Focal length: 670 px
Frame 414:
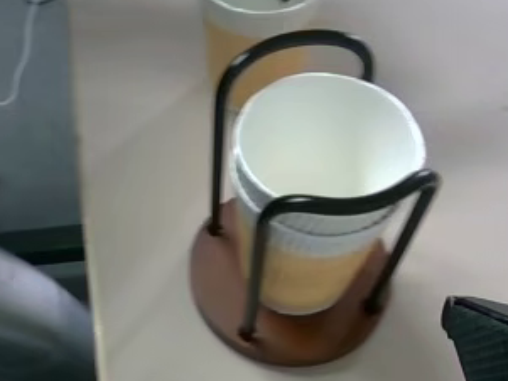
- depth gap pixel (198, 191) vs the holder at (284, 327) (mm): 60
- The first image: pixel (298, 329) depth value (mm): 335
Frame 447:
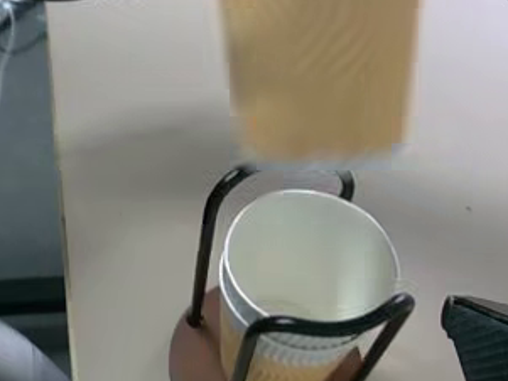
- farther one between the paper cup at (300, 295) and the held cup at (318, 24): paper cup
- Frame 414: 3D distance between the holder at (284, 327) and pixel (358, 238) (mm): 87
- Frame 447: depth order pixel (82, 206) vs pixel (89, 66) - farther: pixel (89, 66)
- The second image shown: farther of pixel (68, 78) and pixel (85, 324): pixel (68, 78)
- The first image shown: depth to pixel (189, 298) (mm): 352
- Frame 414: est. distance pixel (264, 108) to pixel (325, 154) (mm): 38
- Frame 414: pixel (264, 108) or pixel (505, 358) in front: pixel (505, 358)
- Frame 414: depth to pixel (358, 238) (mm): 267
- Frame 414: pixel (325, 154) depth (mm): 301
